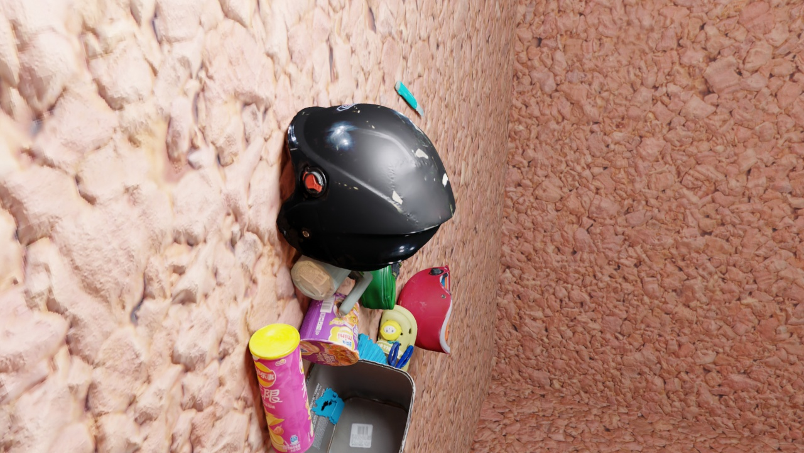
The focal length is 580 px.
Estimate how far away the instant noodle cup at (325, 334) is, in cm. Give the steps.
Opposite edges: (336, 293), (335, 366)
True size ≈ 12.3 cm
Size in pixels = √((336 - 335)² + (366 - 293)²) = 73 px
Distance = focal length × true size / size in pixels = 580 × 12.3 / 73 = 97.7 cm
